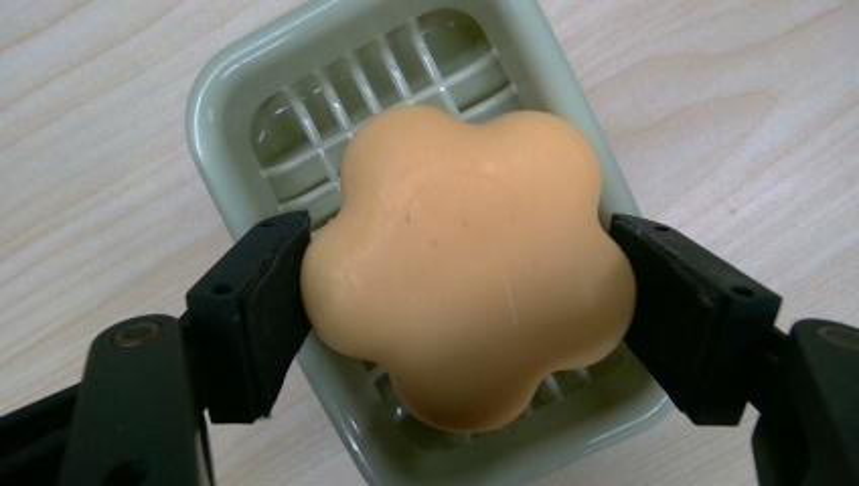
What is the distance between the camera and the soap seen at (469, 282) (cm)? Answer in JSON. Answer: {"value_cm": 7.5}
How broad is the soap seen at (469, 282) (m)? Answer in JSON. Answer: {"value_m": 0.060}
